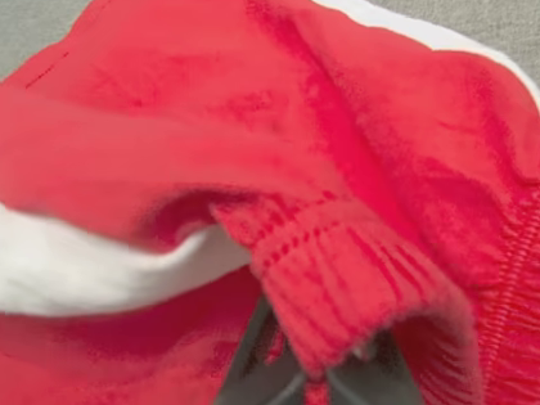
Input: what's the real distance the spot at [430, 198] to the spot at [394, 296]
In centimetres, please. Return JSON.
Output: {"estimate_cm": 7.9}
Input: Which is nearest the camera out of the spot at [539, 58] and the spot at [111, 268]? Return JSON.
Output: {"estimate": "spot at [111, 268]"}
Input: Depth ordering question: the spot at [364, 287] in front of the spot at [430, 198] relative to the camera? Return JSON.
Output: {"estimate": true}
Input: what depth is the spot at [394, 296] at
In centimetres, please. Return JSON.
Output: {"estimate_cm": 8.2}
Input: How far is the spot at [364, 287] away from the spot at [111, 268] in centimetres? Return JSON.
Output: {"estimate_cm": 5.0}
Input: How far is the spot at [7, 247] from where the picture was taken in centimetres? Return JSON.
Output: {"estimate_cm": 12.7}
